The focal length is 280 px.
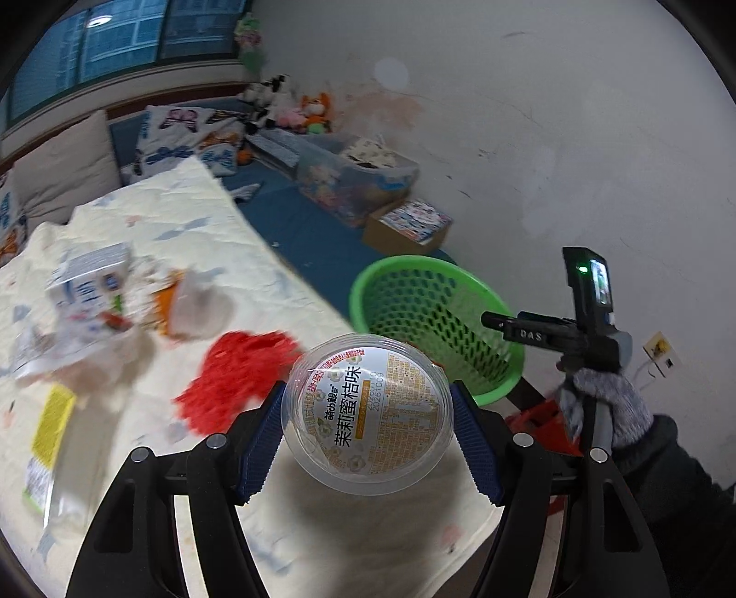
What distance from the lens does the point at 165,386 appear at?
0.19 metres

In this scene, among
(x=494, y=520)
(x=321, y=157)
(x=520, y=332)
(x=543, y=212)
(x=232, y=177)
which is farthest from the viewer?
(x=232, y=177)

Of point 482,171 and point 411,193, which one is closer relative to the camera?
point 482,171

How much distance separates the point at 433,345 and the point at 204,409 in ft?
1.55

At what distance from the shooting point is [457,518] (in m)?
0.18

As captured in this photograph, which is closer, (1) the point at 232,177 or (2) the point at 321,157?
(2) the point at 321,157

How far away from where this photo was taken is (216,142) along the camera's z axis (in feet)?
3.62

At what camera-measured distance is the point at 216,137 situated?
1.09 metres

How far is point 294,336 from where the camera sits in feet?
0.85

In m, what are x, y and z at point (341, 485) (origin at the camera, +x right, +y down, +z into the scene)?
(-0.010, 0.065, 0.092)

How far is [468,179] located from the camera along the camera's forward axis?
871 mm

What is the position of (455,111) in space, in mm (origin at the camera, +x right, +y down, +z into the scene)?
(310, -707, 772)

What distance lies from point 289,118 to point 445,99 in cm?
80.4

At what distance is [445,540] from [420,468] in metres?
0.14

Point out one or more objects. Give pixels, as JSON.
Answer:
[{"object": "clear jelly cup", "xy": [368, 414]}]

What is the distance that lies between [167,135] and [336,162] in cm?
93.9

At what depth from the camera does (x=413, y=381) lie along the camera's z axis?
4.47 inches

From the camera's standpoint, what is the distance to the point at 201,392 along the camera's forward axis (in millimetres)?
175
